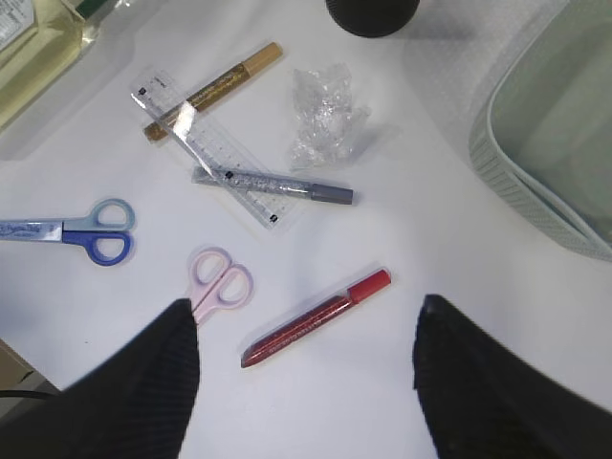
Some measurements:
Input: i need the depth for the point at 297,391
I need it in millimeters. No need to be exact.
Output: 360
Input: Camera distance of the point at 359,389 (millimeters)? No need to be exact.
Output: 358
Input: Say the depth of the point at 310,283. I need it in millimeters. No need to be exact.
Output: 370
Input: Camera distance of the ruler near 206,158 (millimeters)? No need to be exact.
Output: 383
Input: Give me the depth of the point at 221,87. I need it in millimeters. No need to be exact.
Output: 386
